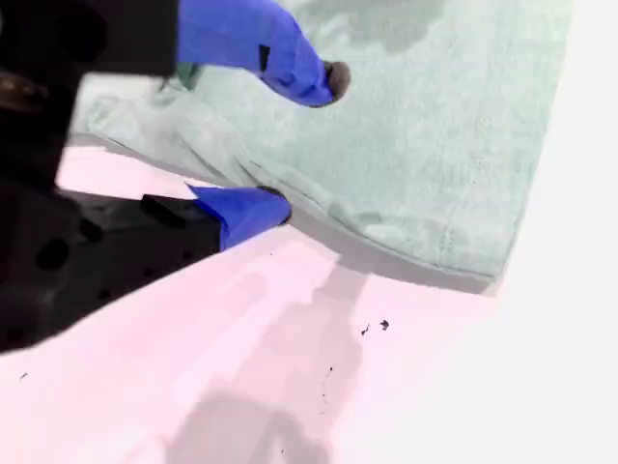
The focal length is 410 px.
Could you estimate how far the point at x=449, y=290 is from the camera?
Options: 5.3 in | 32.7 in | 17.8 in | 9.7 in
5.3 in
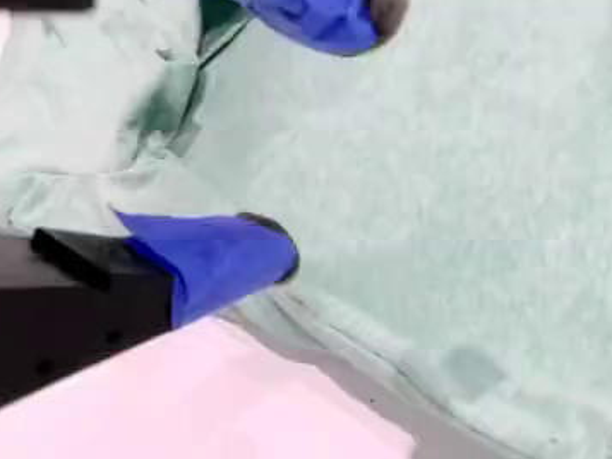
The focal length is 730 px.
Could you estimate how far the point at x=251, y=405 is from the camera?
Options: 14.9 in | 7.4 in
7.4 in
